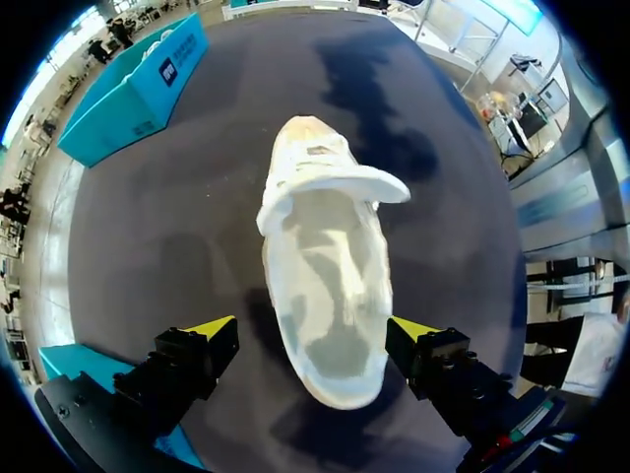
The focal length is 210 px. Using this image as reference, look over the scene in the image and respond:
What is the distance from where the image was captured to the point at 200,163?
25.4cm

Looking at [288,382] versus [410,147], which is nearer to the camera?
[288,382]

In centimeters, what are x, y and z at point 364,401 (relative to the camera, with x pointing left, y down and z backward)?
(-3.3, 10.4, -10.3)

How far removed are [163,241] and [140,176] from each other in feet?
0.472

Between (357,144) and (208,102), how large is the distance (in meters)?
0.278

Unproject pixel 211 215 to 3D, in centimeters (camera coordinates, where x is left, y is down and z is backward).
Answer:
(12.9, -3.3, -24.0)

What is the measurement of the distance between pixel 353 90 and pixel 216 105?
0.243 m

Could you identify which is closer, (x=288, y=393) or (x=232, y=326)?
(x=232, y=326)

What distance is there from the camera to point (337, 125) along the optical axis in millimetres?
271

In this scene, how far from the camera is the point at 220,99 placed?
282mm

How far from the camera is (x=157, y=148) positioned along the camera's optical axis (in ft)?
0.855

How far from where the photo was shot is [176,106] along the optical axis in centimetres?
28.0

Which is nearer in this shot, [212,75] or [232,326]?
[232,326]

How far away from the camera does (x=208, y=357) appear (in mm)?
67

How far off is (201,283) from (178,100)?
0.373 metres

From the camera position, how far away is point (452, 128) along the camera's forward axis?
0.934 ft

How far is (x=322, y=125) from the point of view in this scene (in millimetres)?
196

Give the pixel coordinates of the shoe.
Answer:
(330, 285)
